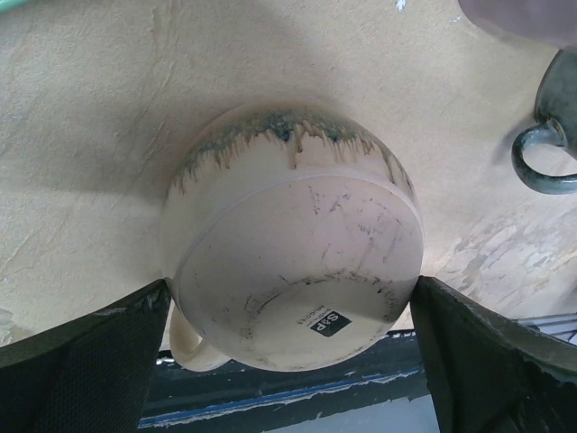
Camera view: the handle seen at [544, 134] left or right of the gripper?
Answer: Right.
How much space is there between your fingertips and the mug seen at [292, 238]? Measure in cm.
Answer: Around 4.3 centimeters.
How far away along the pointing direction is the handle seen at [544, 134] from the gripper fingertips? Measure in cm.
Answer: Around 13.2 centimeters.
